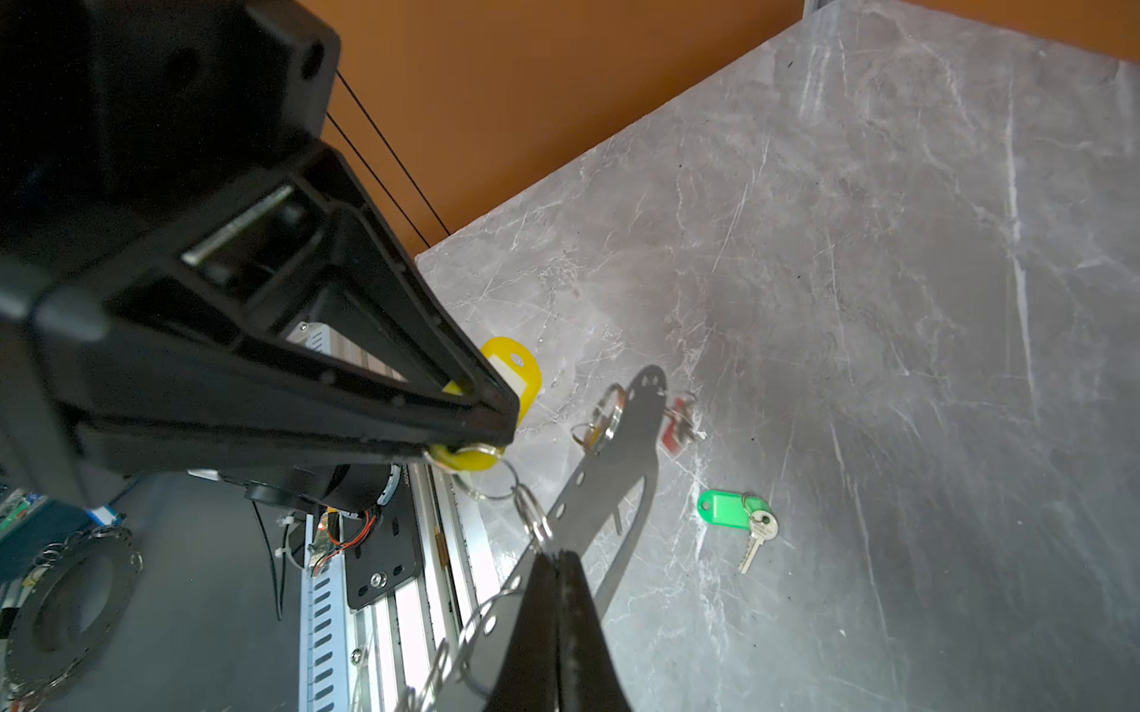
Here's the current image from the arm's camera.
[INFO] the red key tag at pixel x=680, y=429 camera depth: 33.1 cm
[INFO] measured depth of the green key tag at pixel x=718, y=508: 29.3 cm
